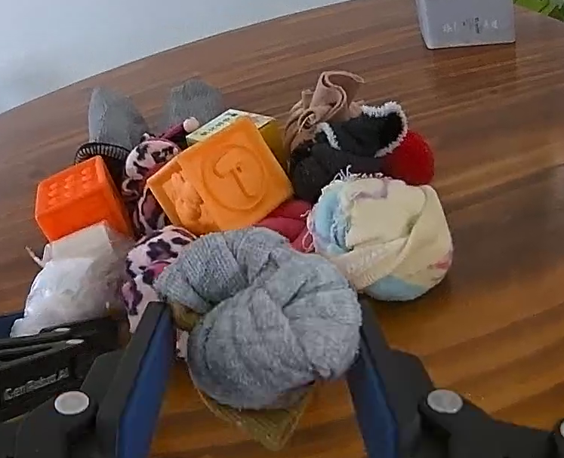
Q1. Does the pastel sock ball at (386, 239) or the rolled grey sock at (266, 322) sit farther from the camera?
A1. pastel sock ball

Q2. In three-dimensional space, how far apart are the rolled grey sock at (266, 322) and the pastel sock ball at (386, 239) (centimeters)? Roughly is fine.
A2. 12

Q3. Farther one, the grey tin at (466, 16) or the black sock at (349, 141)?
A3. grey tin

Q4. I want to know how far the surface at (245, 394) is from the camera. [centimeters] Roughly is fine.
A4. 10

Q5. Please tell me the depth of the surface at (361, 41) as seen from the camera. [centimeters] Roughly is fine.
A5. 53

